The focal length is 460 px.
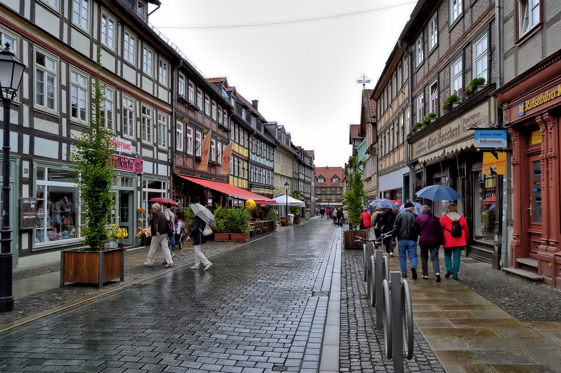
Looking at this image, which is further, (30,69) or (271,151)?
(271,151)

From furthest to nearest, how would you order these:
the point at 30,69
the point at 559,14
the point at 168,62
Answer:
the point at 168,62 > the point at 30,69 > the point at 559,14

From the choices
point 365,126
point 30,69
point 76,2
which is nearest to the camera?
point 30,69

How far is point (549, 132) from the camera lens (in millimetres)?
9125

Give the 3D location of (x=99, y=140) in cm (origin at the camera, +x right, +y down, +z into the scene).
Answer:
(-376, -95, 947)

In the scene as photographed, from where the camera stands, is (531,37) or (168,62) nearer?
(531,37)

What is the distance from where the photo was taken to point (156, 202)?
1897cm

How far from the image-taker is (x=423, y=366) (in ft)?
15.3

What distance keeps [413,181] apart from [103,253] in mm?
16395

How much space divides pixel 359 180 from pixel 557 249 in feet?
34.0

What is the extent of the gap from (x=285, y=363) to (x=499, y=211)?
898 cm

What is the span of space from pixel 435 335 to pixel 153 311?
4.16 meters

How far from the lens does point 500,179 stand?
11.7m

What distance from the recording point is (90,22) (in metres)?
15.5

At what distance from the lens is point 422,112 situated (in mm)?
20422

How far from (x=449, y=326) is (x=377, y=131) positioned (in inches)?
1252

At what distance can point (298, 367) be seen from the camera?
15.3 feet

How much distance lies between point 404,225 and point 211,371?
6.58 metres

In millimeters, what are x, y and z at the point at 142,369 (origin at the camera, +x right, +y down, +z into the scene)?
(-1387, 1835, 4570)

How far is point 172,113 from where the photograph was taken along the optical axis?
2289 cm

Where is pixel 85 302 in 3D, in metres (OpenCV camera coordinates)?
(-3.35, 1.99, 7.82)

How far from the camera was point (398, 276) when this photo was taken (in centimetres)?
425

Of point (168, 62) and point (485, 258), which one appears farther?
point (168, 62)
